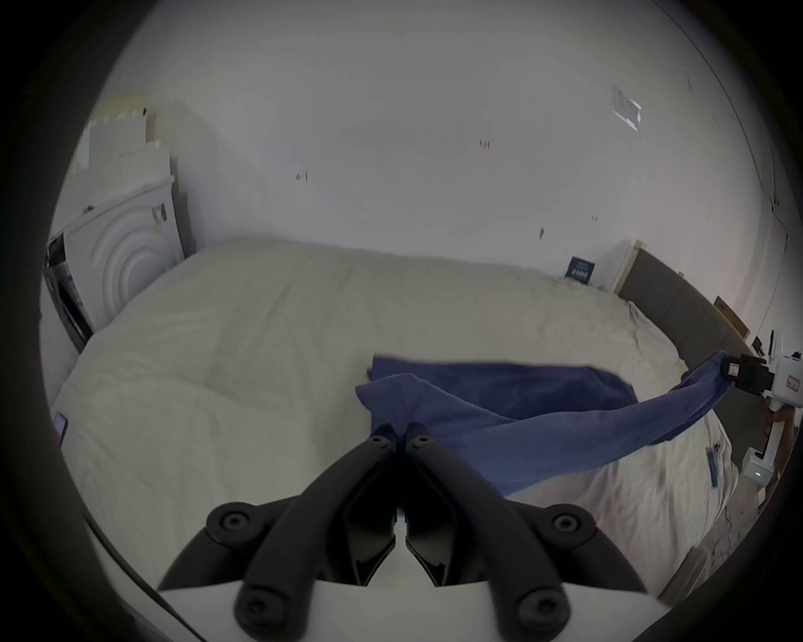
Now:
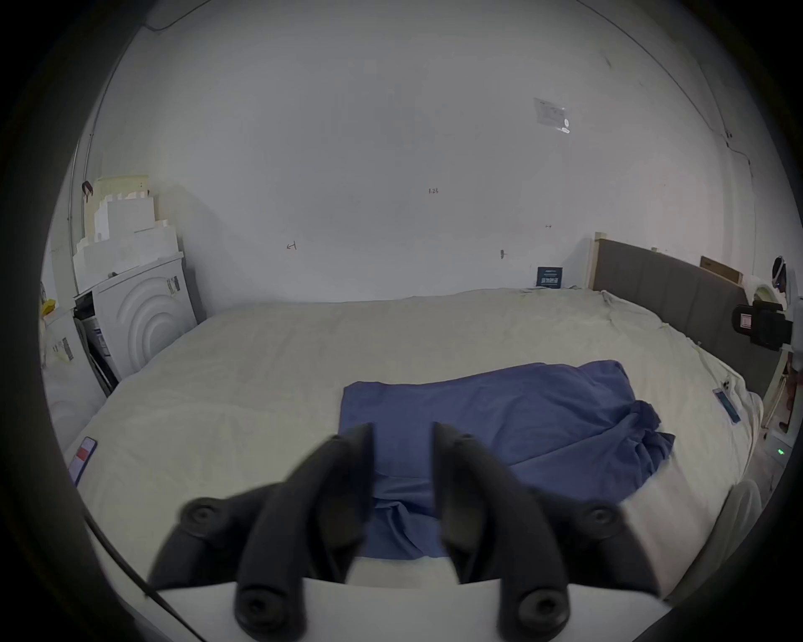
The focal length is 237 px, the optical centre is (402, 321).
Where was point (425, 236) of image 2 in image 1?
[464, 193]
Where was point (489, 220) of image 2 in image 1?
[537, 193]
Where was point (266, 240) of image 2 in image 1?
[274, 165]
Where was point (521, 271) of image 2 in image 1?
[556, 257]
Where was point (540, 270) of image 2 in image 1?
[573, 260]
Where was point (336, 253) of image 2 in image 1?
[356, 192]
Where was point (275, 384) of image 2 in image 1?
[265, 362]
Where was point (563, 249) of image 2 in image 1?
[601, 246]
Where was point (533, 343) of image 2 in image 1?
[567, 351]
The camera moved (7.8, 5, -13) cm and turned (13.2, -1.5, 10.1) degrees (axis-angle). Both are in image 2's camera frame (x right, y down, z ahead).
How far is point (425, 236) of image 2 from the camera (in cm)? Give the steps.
Same point in image 1: (464, 193)
Lens distortion: too large to triangulate
Depth by eye ≈ 99.8 cm
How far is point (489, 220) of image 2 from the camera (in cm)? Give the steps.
Same point in image 1: (537, 193)
Lens distortion: too large to triangulate
Depth by eye ≈ 98.4 cm
